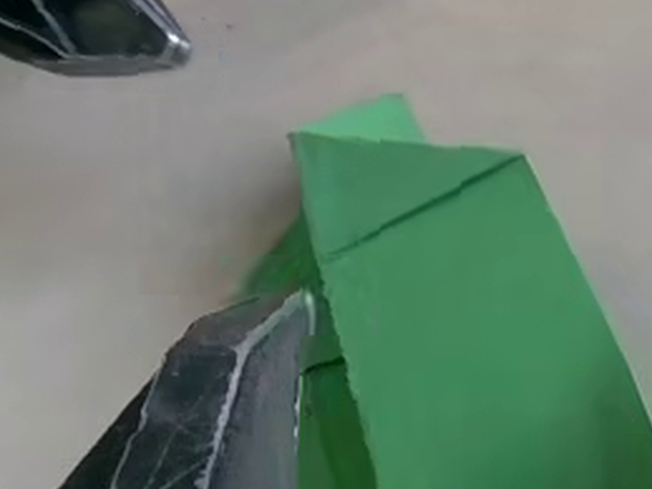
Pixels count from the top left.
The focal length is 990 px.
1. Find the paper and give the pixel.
461,417
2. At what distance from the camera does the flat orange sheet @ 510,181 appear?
This photo doesn't show any flat orange sheet.
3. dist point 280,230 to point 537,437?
9.9 cm
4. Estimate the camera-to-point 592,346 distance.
12.2 cm
